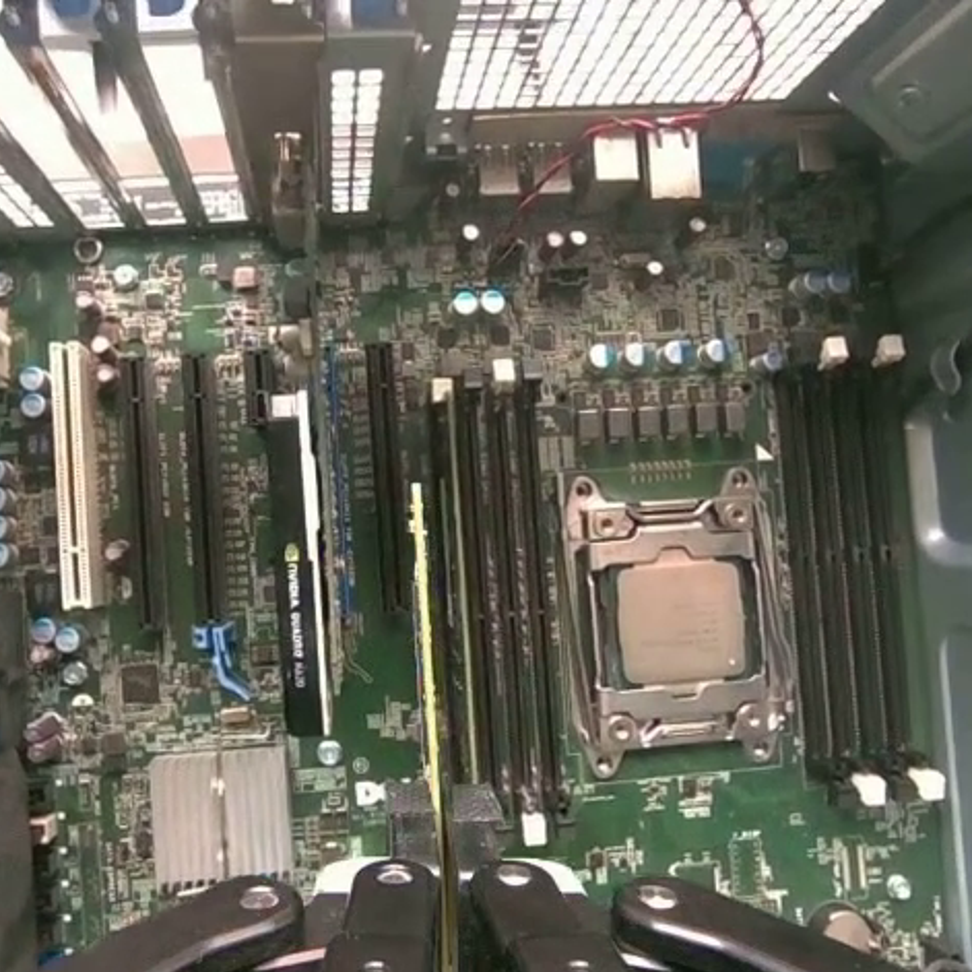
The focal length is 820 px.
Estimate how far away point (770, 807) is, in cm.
28.3
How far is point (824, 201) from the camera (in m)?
0.293
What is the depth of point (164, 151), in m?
0.222
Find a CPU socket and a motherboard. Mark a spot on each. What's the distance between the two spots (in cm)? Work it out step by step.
CPU socket: at (667, 587), depth: about 27.7 cm
Motherboard: at (663, 669), depth: about 27.6 cm
Difference in the image plane: about 2.8 cm
Depth difference = 27.7 - 27.6 = 0.1 cm
Distance = sqrt(difference in the image plane^2 + depth difference^2) = sqrt(2.8^2 + 0.1^2) = 2.8 cm
